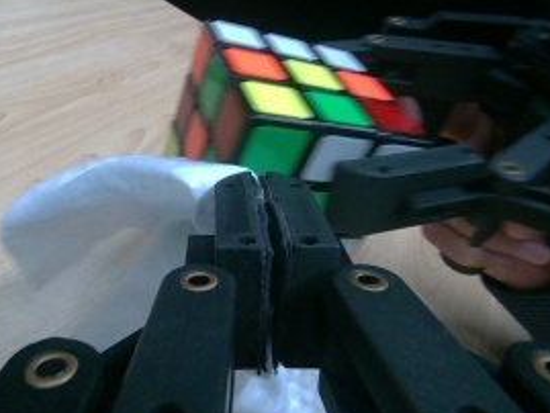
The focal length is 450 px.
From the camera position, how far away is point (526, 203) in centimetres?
12.9

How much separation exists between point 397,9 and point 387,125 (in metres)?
0.700

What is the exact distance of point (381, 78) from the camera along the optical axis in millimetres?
182

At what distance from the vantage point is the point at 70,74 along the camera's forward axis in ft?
1.059

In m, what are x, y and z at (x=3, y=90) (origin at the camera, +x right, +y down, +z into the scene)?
(-0.185, -0.079, 0.279)

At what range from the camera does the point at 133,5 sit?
1.499 feet

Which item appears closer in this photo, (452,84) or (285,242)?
(285,242)

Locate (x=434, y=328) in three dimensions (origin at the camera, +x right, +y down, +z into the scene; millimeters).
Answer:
(22, 17, 65)

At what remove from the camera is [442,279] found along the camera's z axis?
331mm

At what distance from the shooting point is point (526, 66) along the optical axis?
0.168 meters

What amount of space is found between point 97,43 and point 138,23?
0.245ft

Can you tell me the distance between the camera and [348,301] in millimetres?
69

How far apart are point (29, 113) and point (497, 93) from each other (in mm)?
264

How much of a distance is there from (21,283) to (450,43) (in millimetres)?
210

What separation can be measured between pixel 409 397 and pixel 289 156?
7.1cm

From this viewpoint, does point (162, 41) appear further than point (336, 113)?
Yes

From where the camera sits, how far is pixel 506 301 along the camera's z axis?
0.243m

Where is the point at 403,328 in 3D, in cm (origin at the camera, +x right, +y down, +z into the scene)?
(1.7, 1.7, 6.4)

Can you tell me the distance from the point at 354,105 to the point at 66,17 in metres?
0.365

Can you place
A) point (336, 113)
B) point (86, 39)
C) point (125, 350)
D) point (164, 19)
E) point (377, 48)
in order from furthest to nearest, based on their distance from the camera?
1. point (164, 19)
2. point (86, 39)
3. point (377, 48)
4. point (336, 113)
5. point (125, 350)

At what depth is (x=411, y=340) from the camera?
0.062 metres

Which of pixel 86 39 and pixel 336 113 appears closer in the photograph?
pixel 336 113

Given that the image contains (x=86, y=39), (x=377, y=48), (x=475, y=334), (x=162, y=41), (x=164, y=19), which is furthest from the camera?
(x=164, y=19)
